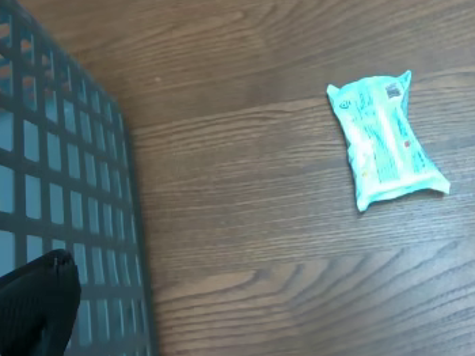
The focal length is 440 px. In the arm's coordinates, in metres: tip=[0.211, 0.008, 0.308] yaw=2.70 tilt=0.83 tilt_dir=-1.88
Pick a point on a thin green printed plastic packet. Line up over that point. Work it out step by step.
Thin green printed plastic packet: at (394, 170)
Spot straight below the gripper: (352, 285)
Error right in the image ~ 0.040 m
Error up in the image ~ 0.096 m
Image right, in the arm's axes = (cos(yaw), sin(yaw)) = (cos(2.70), sin(2.70)) = (-0.904, 0.427)
Image up, in the arm's axes = (-sin(yaw), cos(yaw)) = (-0.427, -0.904)
Move = error right * image right + error up * image up = 0.040 * (-0.904, 0.427) + 0.096 * (-0.427, -0.904) = (-0.077, -0.070) m
New position = tip + move = (0.211, 0.008) + (-0.077, -0.070) = (0.134, -0.062) m
Distance to move = sqrt((-0.077)**2 + (-0.070)**2) = 0.104 m
Lined up before moving (within 0.02 m)? 0.104 >= 0.02, so no
